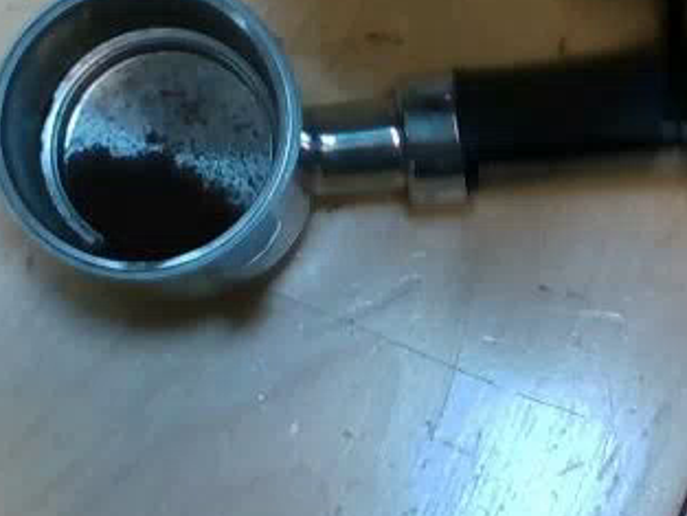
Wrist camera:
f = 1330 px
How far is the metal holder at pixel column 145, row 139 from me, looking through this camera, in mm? About 280 mm
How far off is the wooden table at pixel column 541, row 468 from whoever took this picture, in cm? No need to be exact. About 27 cm
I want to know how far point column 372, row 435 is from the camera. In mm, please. About 276 mm
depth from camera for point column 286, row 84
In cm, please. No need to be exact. About 25 cm
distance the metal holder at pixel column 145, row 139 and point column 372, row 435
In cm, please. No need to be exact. About 8 cm
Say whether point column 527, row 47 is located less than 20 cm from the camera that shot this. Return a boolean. False
